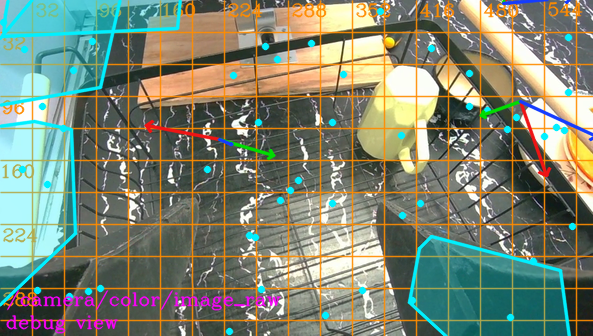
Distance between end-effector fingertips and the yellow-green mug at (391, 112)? about 25.5cm
